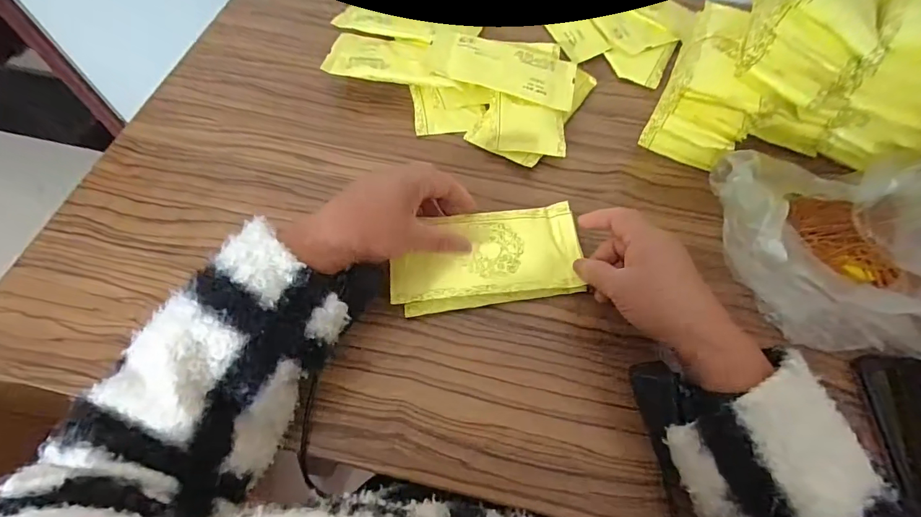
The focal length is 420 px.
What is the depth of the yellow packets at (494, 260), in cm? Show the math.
Edges: (389, 272), (580, 244)
Actual span ~ 17.7 cm
Span in pixels = sqrt((580 - 389)**2 + (272 - 244)**2) = 193 px
Depth = focal length * actual span / span in pixels = 420 * 17.7 / 193 = 38.5 cm
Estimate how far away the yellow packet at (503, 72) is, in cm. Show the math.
Edges: (430, 46), (574, 87)
Actual span ~ 17.3 cm
Span in pixels = sqrt((574 - 430)**2 + (87 - 46)**2) = 150 px
Depth = focal length * actual span / span in pixels = 420 * 17.3 / 150 = 48.4 cm
